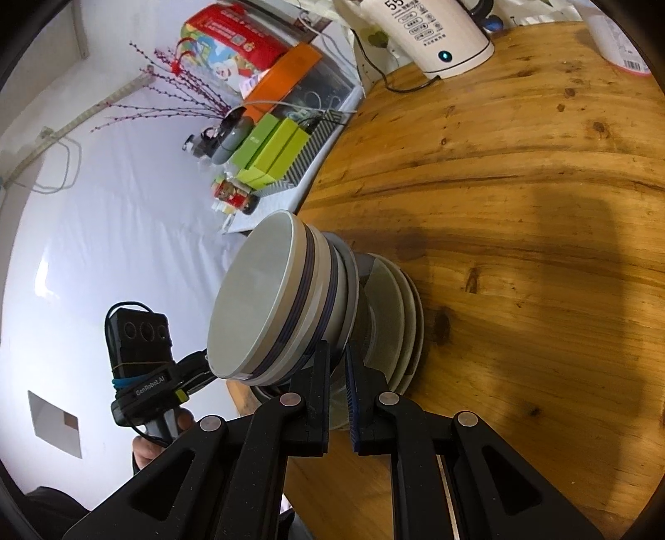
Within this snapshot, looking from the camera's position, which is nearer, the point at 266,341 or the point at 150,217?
the point at 266,341

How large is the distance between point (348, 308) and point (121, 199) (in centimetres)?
117.7

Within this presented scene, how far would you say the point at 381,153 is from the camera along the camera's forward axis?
1.021 feet

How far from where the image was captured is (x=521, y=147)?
0.15 meters

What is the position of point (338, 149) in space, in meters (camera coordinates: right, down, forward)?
(0.013, -0.249, 0.434)

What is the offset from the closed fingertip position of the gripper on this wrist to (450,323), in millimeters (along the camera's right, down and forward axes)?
(78, -8, 28)

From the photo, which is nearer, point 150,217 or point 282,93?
point 282,93

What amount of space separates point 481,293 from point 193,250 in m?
1.16

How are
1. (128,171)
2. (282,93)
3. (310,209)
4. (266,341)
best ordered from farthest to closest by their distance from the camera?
(128,171), (282,93), (310,209), (266,341)

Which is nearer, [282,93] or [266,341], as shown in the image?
[266,341]

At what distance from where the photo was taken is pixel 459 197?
18.8 centimetres

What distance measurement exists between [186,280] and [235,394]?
34.47 inches

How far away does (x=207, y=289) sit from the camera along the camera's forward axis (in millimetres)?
1110

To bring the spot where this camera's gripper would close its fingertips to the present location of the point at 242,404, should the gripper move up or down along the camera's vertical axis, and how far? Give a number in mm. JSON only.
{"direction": "down", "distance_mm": 142}

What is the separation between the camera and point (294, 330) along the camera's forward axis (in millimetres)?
114

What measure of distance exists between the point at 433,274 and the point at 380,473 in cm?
15.3

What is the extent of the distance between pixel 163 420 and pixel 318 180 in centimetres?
43.2

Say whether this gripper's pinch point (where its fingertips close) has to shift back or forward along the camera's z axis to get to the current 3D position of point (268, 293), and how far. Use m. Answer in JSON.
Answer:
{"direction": "forward", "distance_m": 0.049}

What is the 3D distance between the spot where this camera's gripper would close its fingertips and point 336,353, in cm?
0.2

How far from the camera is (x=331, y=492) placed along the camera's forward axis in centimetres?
15.9

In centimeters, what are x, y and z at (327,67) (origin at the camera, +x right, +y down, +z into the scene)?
(-1.3, -60.7, 53.3)

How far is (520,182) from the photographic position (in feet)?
0.47

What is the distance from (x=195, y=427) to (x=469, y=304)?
0.535ft

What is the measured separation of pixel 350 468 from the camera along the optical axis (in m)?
0.16

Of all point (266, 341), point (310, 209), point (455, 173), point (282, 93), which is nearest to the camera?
point (266, 341)

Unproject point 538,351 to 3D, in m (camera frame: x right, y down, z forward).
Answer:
(0.115, 0.039, 0.104)

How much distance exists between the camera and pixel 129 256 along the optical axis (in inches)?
33.38
